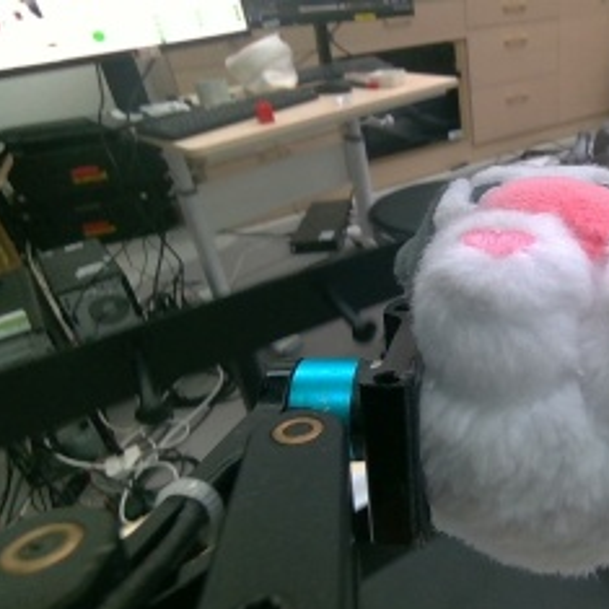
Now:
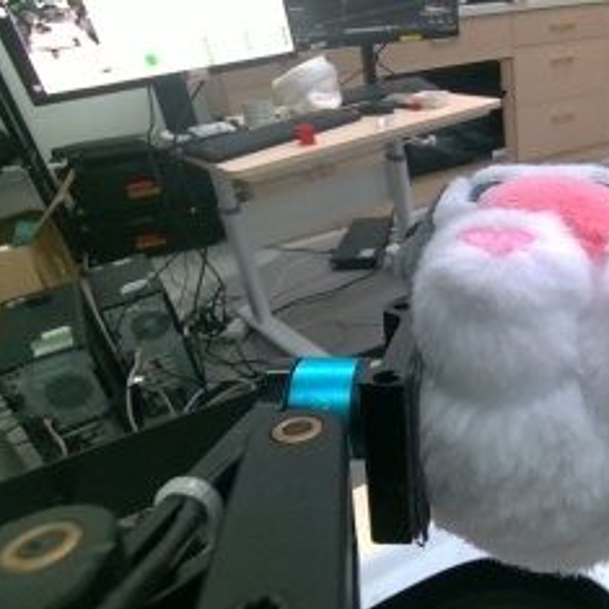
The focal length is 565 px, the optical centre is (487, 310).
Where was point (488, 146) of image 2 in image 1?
[443, 128]
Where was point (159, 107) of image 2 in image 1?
[108, 86]
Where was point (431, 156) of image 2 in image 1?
[386, 139]
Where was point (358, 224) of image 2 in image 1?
[317, 206]
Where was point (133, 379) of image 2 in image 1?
hidden
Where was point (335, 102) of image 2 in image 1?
[291, 81]
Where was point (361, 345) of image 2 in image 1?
[325, 325]
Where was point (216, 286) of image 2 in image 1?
[176, 269]
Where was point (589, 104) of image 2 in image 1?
[543, 86]
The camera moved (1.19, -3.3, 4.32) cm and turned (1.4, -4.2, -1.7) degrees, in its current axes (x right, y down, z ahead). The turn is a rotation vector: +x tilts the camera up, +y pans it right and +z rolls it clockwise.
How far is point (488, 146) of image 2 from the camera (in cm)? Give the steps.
Same point in image 1: (443, 128)
Lens distortion: small
Corrected for the turn = (443, 128) rotated by (-1.4, 4.2, 1.7) degrees = (490, 143)
Parallax in y = 143 - 146 = -3 px, too small to triangulate
Depth by eye: about 287.2 cm
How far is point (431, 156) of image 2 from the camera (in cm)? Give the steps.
Same point in image 1: (386, 139)
Lens distortion: small
Corrected for the turn = (386, 139) rotated by (-1.4, 4.2, 1.7) degrees = (434, 153)
Parallax in x = 434 - 431 = 3 px, too small to triangulate
Depth by eye: about 271.5 cm
